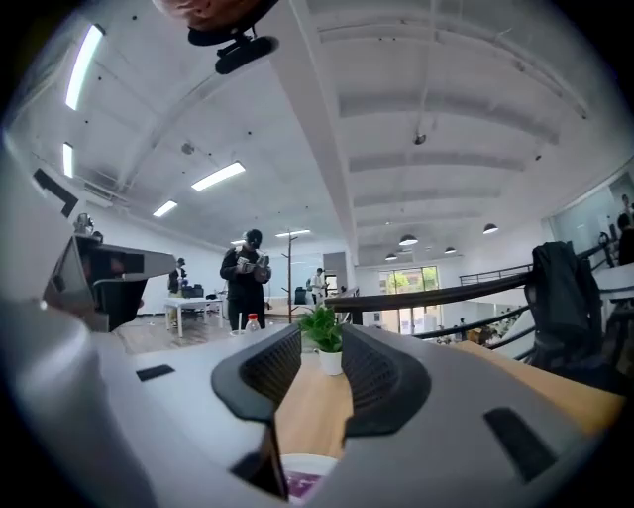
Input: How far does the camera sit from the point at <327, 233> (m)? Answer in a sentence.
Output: From the viewpoint of this photo, the point at <327, 233> is 5.39m away.
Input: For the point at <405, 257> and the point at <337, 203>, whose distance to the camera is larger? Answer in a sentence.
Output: Of the point at <405, 257> and the point at <337, 203>, the one sitting further away is the point at <405, 257>.
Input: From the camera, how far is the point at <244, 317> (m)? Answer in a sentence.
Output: The estimated depth of the point at <244, 317> from the camera is 1.28m.
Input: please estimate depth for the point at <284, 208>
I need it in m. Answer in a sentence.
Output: The z-distance from the camera to the point at <284, 208> is 4.34m.
